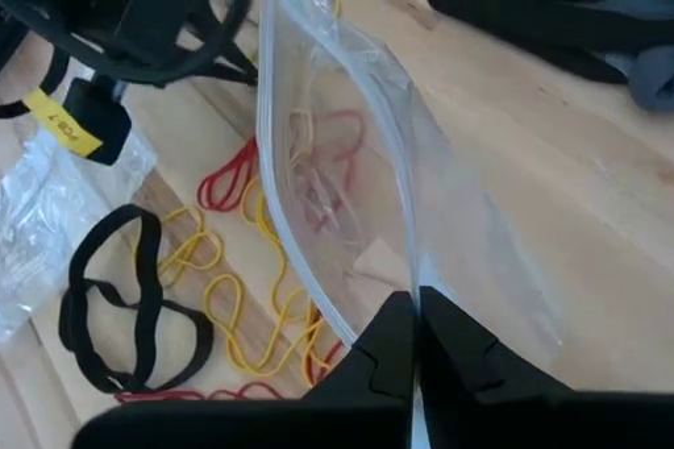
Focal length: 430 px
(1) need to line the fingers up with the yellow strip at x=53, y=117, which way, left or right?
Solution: Left
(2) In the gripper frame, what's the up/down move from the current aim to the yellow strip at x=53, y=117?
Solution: 0.034 meters up
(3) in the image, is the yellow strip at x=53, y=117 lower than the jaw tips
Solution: No
